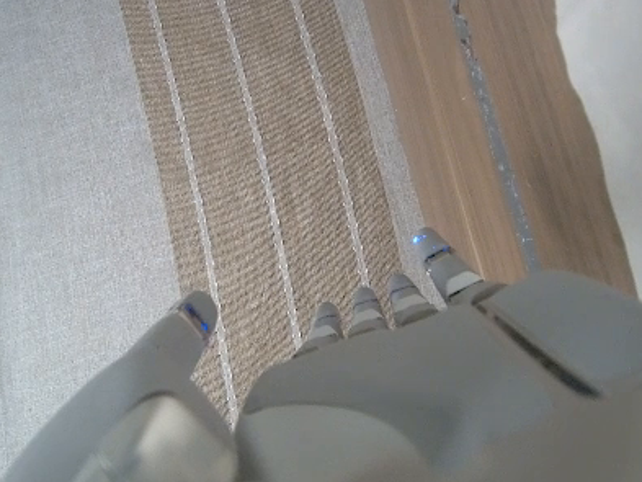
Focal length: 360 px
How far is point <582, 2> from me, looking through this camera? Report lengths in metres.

Approximately 0.150m

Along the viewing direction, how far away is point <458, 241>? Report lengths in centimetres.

Approximately 39.2cm

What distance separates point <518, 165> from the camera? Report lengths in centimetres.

Approximately 23.4cm

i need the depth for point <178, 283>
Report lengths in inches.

Approximately 21.1in

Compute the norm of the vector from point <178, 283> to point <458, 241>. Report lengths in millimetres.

Approximately 390mm

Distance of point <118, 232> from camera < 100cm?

Yes

